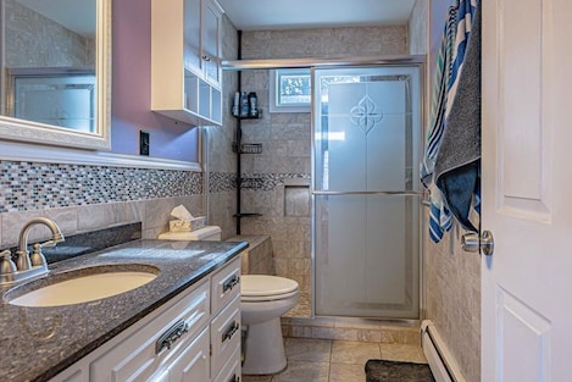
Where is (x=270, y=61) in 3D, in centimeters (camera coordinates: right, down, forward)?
(-12, -99, 278)

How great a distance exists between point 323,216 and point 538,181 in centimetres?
208

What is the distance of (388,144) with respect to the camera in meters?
2.70

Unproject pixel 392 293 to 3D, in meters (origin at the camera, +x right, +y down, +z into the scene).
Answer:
(0.79, 0.77, 2.75)

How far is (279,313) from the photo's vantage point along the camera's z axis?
213 cm

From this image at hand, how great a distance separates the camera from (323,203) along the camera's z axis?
9.24 ft

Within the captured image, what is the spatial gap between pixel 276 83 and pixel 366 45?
934mm

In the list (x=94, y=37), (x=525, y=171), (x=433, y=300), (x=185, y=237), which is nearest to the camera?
(x=525, y=171)

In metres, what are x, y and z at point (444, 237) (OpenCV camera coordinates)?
(0.90, 0.26, 2.09)

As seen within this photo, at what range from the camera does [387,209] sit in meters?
2.75

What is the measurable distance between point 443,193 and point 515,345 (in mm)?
580

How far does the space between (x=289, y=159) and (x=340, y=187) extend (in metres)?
0.98

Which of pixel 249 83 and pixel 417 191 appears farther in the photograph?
pixel 249 83

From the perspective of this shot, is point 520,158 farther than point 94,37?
No

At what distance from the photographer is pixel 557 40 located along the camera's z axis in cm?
69

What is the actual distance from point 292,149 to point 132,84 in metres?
2.01

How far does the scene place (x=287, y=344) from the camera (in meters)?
2.60

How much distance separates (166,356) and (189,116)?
147 cm

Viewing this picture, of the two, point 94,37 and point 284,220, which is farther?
point 284,220

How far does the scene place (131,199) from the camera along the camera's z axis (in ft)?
5.77

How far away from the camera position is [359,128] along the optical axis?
272 cm

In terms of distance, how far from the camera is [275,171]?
143 inches

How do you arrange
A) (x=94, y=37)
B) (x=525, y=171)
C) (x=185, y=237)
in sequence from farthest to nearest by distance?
(x=185, y=237) > (x=94, y=37) > (x=525, y=171)
